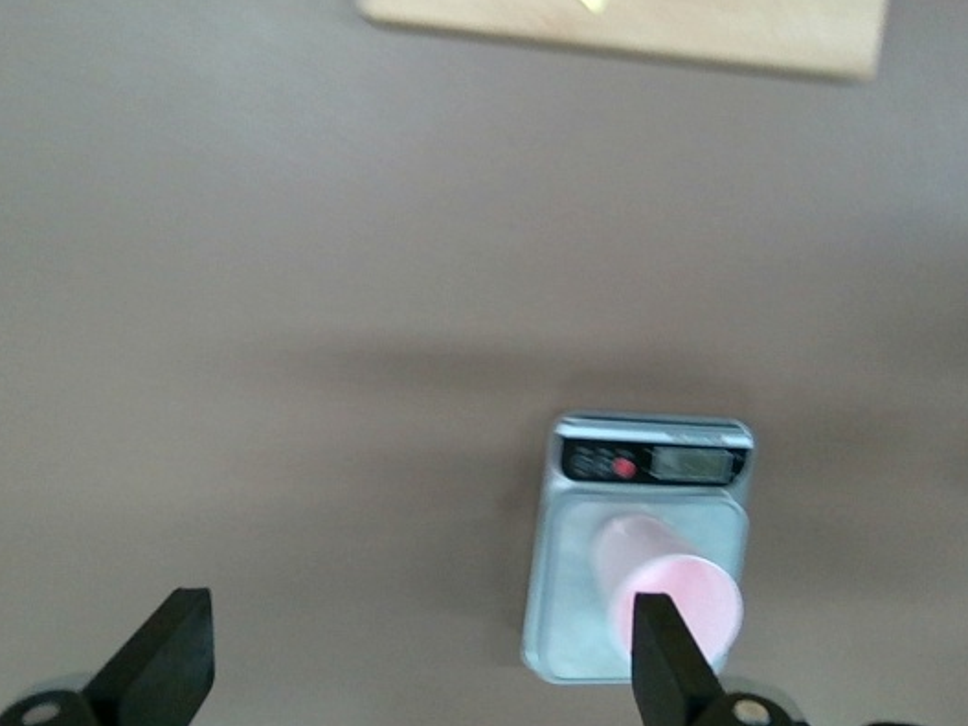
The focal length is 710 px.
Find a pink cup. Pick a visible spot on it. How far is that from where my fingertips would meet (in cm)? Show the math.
Where the fingertips would meet: pixel (425, 608), depth ≈ 16.4 cm
Pink cup: pixel (641, 559), depth ≈ 43.5 cm
Forward = object depth - fingertip depth = 43.5 - 16.4 = 27.1 cm
Right of the fingertips ≈ 11.5 cm
Down from the fingertips ≈ 7.3 cm
Straight-line distance = √(forward² + right² + down²) = √(27.1² + 11.5² + 7.3²) = 30.3 cm
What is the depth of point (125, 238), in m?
0.443
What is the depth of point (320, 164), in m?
0.448
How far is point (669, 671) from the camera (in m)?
0.120
